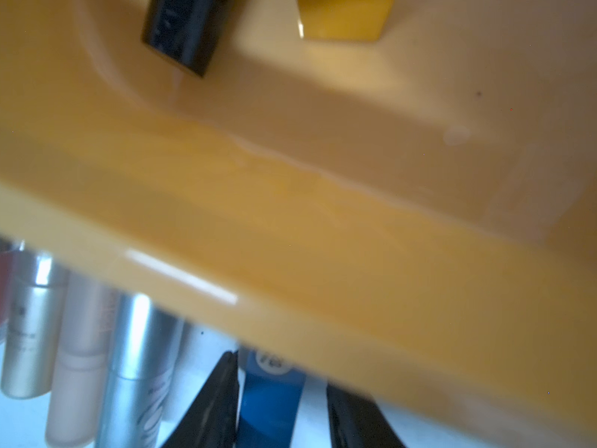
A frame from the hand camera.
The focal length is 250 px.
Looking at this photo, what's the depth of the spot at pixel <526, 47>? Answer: 75 mm
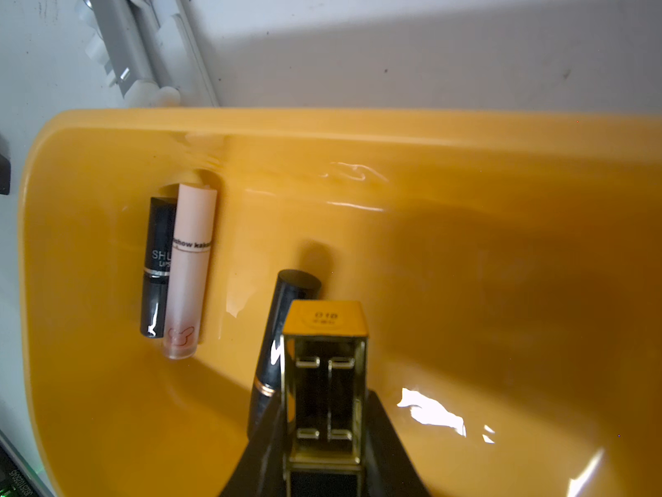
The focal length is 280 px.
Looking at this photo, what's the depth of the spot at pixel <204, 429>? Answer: 160 mm
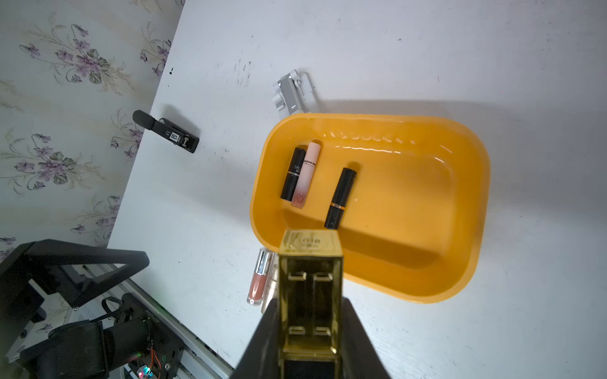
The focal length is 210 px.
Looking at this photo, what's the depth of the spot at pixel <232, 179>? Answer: 386 mm
